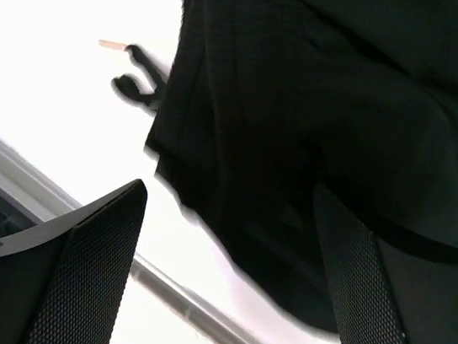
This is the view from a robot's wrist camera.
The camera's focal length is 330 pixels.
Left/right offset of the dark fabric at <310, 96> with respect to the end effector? Right 3.5 cm
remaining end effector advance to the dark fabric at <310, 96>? Approx. 2.5 cm
